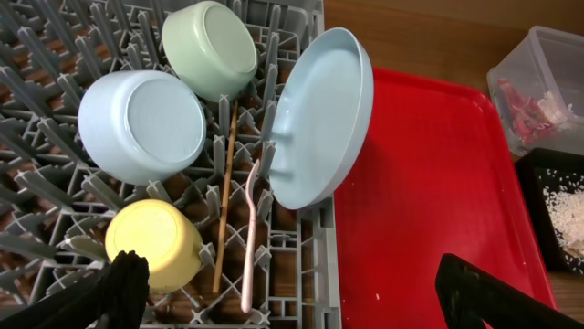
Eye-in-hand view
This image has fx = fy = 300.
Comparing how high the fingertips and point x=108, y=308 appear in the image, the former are higher.
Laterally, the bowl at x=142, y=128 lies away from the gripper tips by 13.1 centimeters left.
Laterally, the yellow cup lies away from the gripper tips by 10.6 centimeters left.
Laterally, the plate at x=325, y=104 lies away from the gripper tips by 3.5 centimeters right.
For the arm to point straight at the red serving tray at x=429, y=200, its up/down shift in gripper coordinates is 15.5 centimeters down.
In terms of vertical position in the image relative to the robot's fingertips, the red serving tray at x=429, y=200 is further up.
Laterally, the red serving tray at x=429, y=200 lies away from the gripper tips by 19.3 centimeters right.
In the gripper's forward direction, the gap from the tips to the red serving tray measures 28.1 centimeters.
